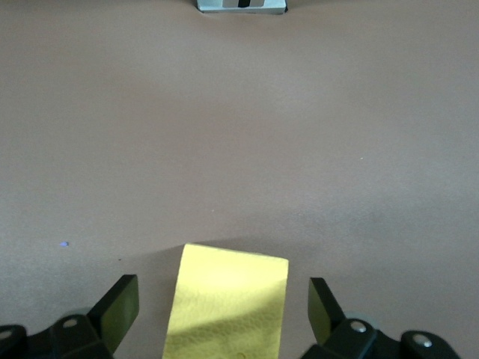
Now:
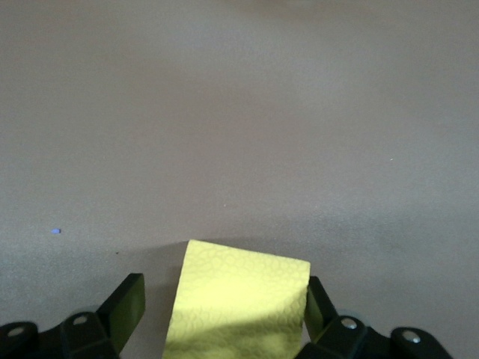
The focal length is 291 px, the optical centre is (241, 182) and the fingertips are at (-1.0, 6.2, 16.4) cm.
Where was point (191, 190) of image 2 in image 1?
[182, 199]
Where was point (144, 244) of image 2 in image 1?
[143, 250]
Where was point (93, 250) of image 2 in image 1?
[98, 258]
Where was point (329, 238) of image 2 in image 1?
[308, 233]
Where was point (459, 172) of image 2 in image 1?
[423, 165]
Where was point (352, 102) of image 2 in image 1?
[323, 109]
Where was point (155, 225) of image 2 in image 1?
[152, 232]
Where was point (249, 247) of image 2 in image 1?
[237, 247]
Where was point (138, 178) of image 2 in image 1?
[134, 191]
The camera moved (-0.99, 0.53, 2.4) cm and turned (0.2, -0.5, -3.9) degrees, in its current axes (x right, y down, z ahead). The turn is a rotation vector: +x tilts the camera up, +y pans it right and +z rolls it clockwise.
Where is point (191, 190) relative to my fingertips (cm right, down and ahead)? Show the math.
Same point in image 1: (182, 199)
Lens distortion: small
With the camera's turn undone = (182, 199) rotated by (-0.2, 0.5, 3.9) degrees = (184, 196)
Shift in x = 184 - 191 = -7 px, too small to triangulate
Depth: about 19.9 cm
Right of the camera = (x - centre x) * depth / focal length = (191 - 241) * 19.9 / 291 = -3.4 cm
Down from the camera = (y - centre y) * depth / focal length = (190 - 182) * 19.9 / 291 = 0.5 cm
From the fingertips = (right, down, depth) - fingertips = (-3.4, 0.5, 19.9) - (-1.0, 6.2, 16.4) = (-2.4, -5.7, 3.5) cm
Is that point where the fingertips would close? no
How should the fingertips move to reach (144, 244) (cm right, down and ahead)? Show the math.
Same point in image 1: (143, 250)
Lens distortion: small
With the camera's turn undone = (143, 250) rotated by (-0.2, 0.5, 3.9) degrees = (141, 244)
Shift in x = 141 - 144 = -3 px, too small to triangulate
Depth: about 18.7 cm
Right of the camera = (x - centre x) * depth / focal length = (144 - 241) * 18.7 / 291 = -6.2 cm
Down from the camera = (y - centre y) * depth / focal length = (244 - 182) * 18.7 / 291 = 4.0 cm
From the fingertips = (right, down, depth) - fingertips = (-6.2, 4.0, 18.7) - (-1.0, 6.2, 16.4) = (-5.2, -2.2, 2.3) cm
Is that point where the fingertips would close? no
